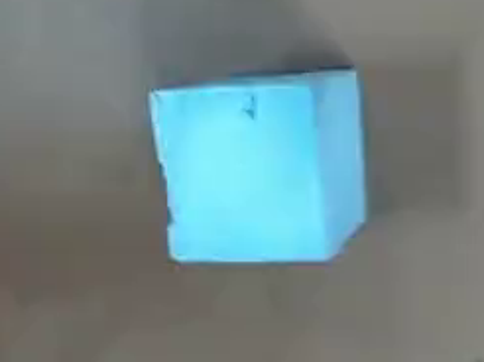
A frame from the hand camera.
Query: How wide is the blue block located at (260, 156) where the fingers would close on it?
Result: ~7.4 cm
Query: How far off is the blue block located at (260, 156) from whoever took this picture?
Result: ~25.6 cm
